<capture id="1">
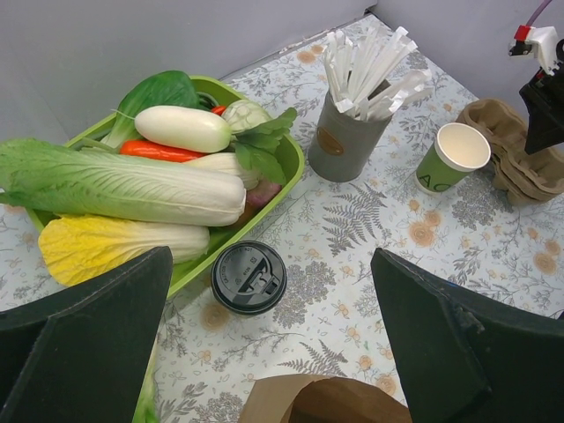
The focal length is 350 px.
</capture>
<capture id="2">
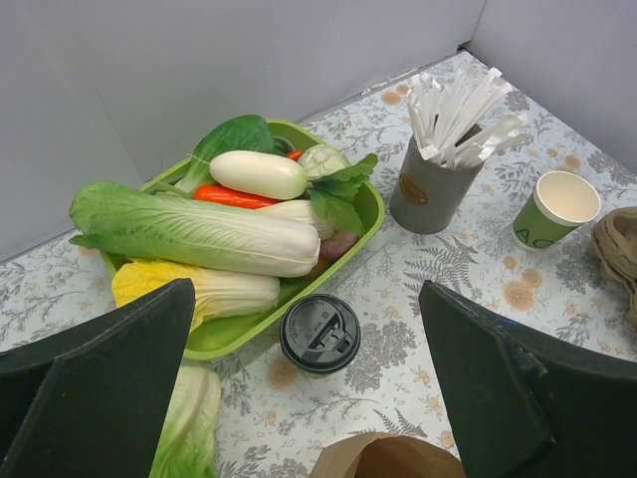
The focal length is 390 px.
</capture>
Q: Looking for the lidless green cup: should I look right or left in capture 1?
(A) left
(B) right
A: (B) right
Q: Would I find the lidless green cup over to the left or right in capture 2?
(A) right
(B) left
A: (A) right
